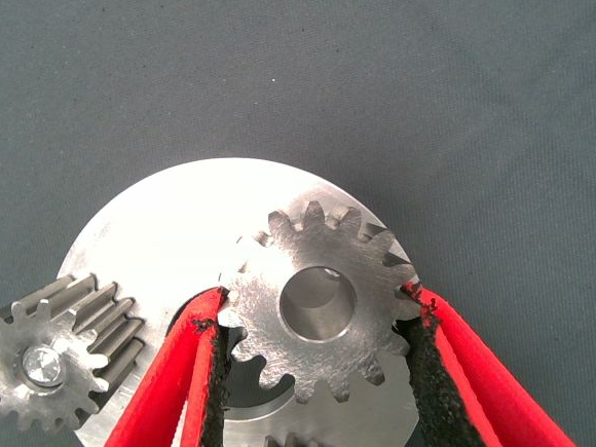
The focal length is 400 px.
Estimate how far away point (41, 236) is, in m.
0.145
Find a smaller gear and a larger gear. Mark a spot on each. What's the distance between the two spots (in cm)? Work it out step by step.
Smaller gear: pixel (62, 346), depth ≈ 11.3 cm
Larger gear: pixel (283, 302), depth ≈ 8.2 cm
Gap across the image ≈ 6.7 cm
Depth gap = 11.3 − 8.2 = 3.1 cm
Total distance = √(gap across the image² + depth gap²) = √(6.7² + 3.1²) = 7.4 cm
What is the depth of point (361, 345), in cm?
7.8
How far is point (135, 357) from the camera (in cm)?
13.3
